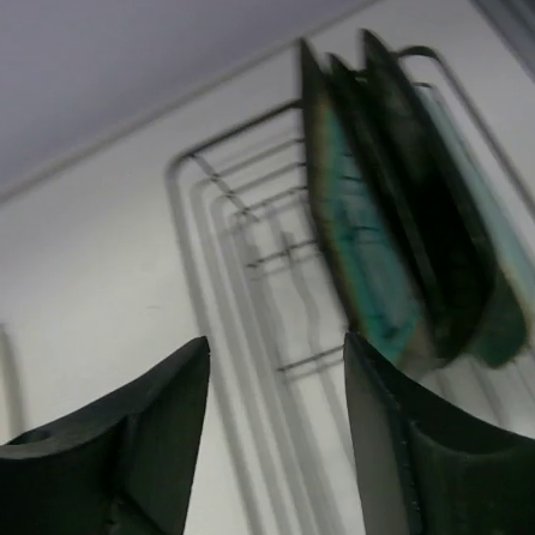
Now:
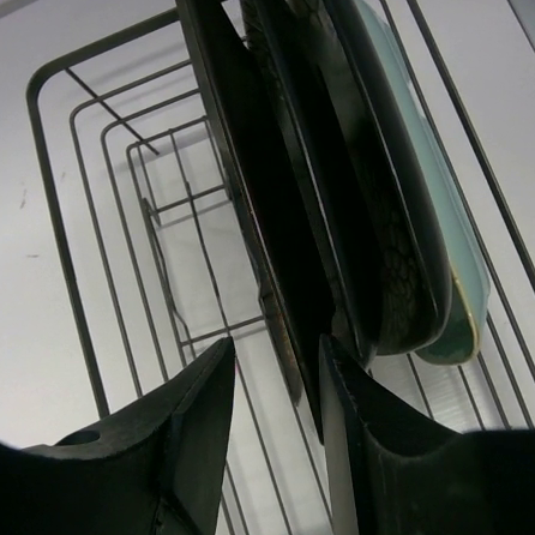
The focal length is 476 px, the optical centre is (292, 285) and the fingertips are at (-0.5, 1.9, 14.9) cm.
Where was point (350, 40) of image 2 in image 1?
[410, 102]
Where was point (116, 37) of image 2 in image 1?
[234, 128]
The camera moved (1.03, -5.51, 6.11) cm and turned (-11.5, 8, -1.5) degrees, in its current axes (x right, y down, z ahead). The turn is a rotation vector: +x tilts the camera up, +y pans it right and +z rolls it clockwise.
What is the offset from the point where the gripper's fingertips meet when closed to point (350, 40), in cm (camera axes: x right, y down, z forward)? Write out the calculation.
Same point in image 1: (410, 102)
Lens distortion: small
Without the rotation = (410, 102) rotated by (11.5, -8, 1.5) degrees = (356, -9)
Parallax in y = -9 - 40 = -49 px
Pixels from centre = -9 - 285 = -294 px
Depth = (focal length * move down - pixels from centre * move ahead) / parallax = (476 * (-5.51) - (-294) * 6.11) / (-49) = (-2622.76 - (-1796.34)) / (-49) = -826.42 / (-49) = 16.9 cm
Right of the camera = (x - centre x) * depth / focal length = (350 - 292) * 16.9 / 476 = 2.1 cm
Down from the camera = (y - centre y) * depth / focal length = (40 - 285) * 16.9 / 476 = -8.7 cm
From the fingertips = (right, down, depth) - fingertips = (2.1, -8.7, 16.9) - (-0.5, 1.9, 14.9) = (2.6, -10.6, 2.0) cm
Between the fingers? no
